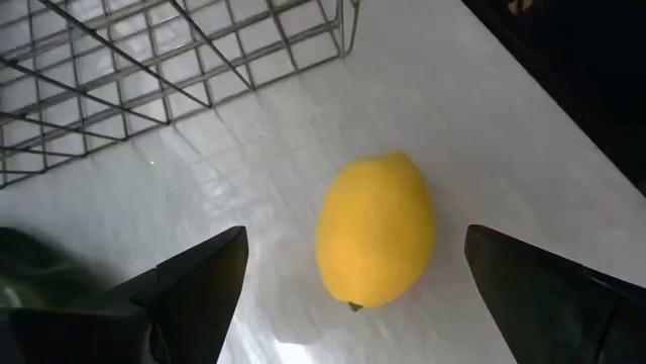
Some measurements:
Tell me the distance between the camera and the yellow lemon. Answer in inches.
4.5
Grasp planning: width of the yellow lemon, in inches?
1.8
